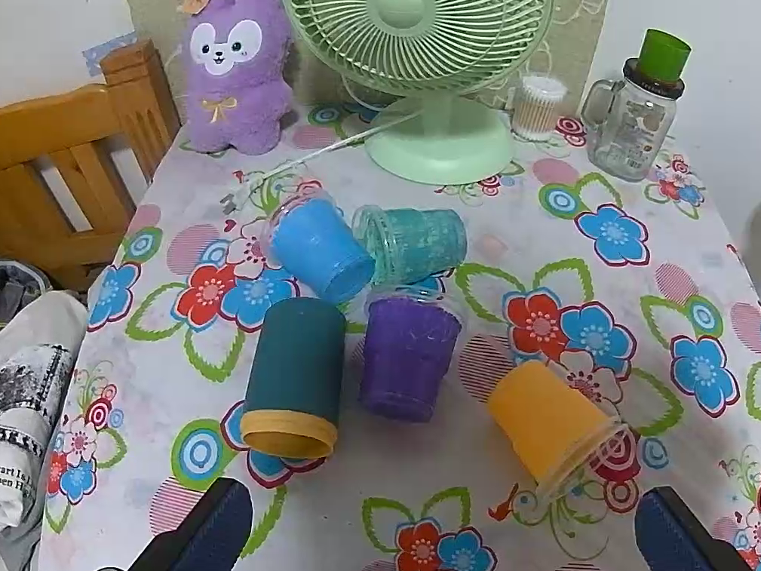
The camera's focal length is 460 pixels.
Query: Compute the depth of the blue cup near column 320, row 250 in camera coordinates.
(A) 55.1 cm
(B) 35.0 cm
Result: B
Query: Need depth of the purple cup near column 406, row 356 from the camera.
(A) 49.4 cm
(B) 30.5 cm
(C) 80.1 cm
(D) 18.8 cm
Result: B
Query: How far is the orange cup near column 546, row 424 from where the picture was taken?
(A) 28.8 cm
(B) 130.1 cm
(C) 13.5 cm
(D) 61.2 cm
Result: A
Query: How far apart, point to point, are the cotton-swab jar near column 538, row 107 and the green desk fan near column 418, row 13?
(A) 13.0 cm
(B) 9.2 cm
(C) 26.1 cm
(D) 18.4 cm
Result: C
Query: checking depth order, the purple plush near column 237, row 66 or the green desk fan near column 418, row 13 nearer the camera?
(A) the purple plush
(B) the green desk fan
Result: B
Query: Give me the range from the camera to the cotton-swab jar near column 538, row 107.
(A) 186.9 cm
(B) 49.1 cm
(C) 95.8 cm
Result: B
